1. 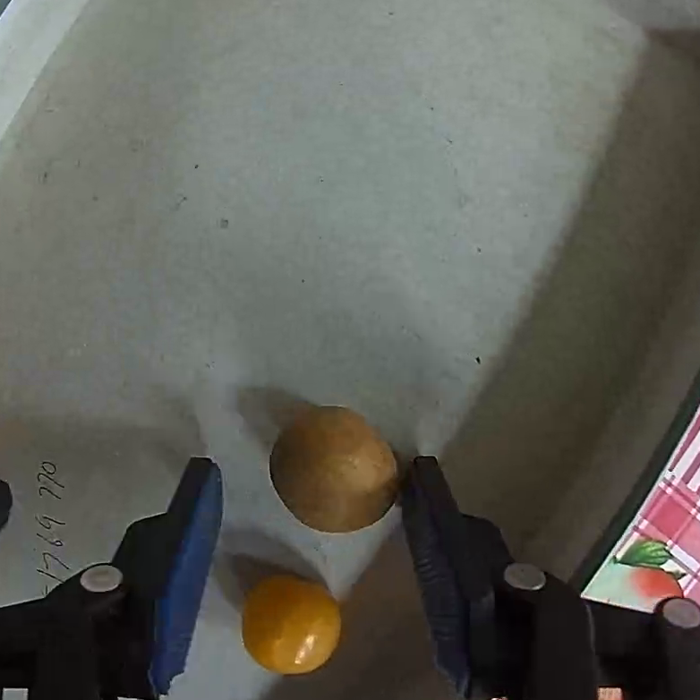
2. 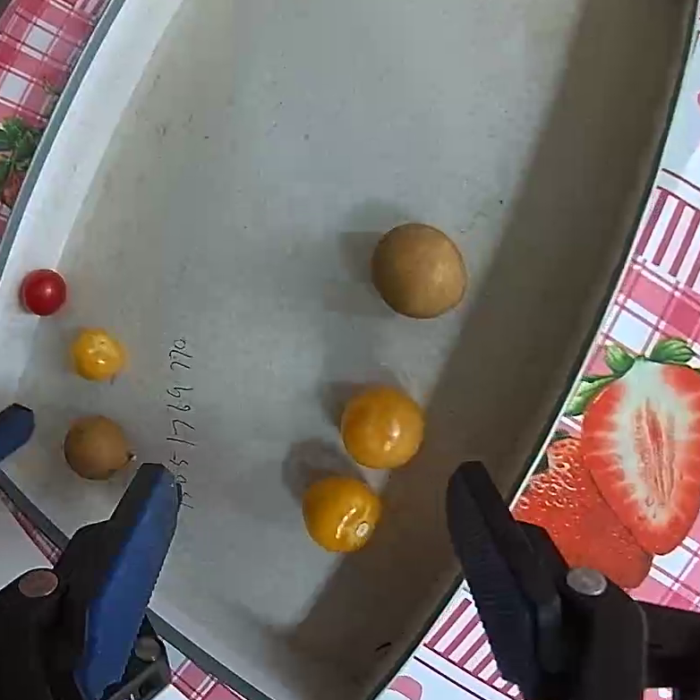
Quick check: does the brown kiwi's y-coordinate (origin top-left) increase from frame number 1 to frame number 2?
no
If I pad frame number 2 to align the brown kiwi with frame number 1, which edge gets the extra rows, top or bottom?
top
